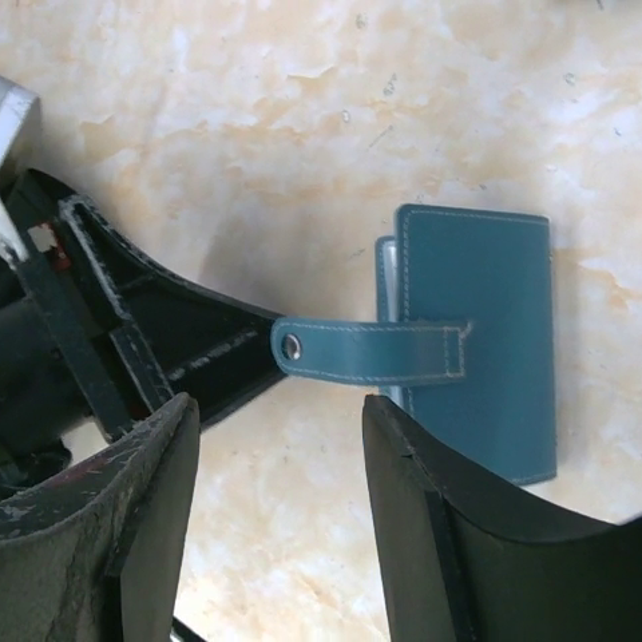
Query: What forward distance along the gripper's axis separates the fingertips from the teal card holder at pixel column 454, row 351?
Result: 1.7 inches
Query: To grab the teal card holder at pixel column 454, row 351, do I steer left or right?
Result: right
